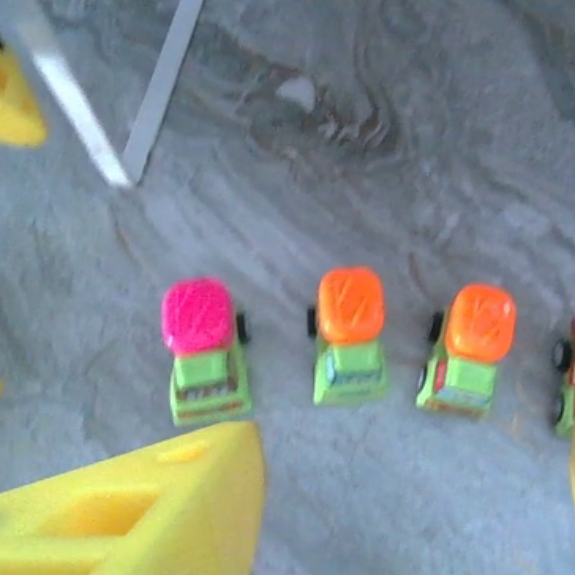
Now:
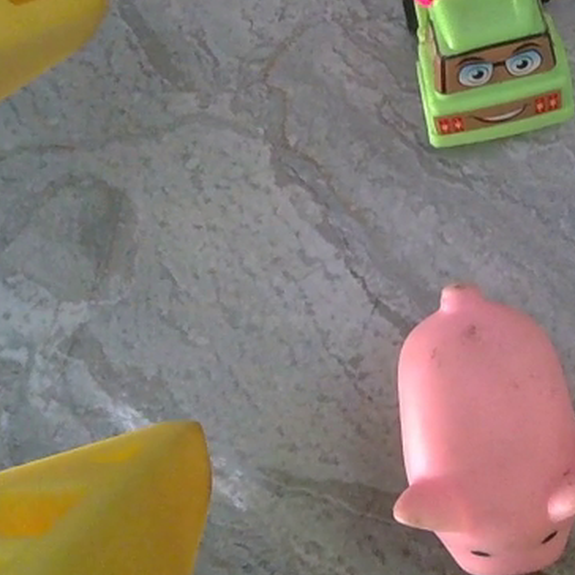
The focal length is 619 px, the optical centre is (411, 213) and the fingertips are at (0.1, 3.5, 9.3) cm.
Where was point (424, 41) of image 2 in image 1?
[175, 369]
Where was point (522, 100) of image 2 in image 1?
[219, 405]
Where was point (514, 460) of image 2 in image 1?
out of view
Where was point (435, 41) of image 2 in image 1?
[176, 379]
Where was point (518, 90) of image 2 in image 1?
[217, 401]
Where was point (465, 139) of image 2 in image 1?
[192, 421]
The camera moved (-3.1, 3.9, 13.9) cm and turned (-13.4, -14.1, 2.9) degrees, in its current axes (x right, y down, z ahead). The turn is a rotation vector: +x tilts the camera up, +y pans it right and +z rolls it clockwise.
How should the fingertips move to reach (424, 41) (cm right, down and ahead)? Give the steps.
Same point in image 1: (175, 369)
Lens distortion: small
Corrected for the turn = (175, 369) rotated by (13.4, 14.1, -2.9) degrees = (346, 223)
Parallax in y = 223 - 41 = 182 px
Pixels from centre = 223 - 213 = 10 px
Depth = (focal length * move down - pixels from centre * move ahead) / parallax = (619 * 3.9 - 10 * 13.9) / 182 = (2414.1 - 139) / 182 = 2275.1 / 182 = 12.5 cm
Right of the camera = (x - centre x) * depth / focal length = (424 - 411) * 12.5 / 619 = 0.3 cm
Down from the camera = (y - centre y) * depth / focal length = (41 - 213) * 12.5 / 619 = -3.5 cm
From the fingertips = (right, down, depth) - fingertips = (0.3, -3.5, 12.5) - (0.1, 3.5, 9.3) = (0.2, -7.0, 3.2) cm
Between the fingers? no
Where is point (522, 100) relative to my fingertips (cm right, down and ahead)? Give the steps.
Same point in image 1: (219, 405)
Lens distortion: small
Corrected for the turn = (219, 405) rotated by (13.4, 14.1, -2.9) degrees = (388, 254)
Parallax in y = 254 - 100 = 154 px
Pixels from centre = 254 - 213 = 41 px
Depth = (focal length * move down - pixels from centre * move ahead) / parallax = (619 * 3.9 - 41 * 13.9) / 154 = (2414.1 - 569.9) / 154 = 1844.2 / 154 = 12.0 cm
Right of the camera = (x - centre x) * depth / focal length = (522 - 411) * 12.0 / 619 = 2.2 cm
Down from the camera = (y - centre y) * depth / focal length = (100 - 213) * 12.0 / 619 = -2.2 cm
From the fingertips = (right, down, depth) - fingertips = (2.2, -2.2, 12.0) - (0.1, 3.5, 9.3) = (2.1, -5.7, 2.7) cm
Between the fingers? no
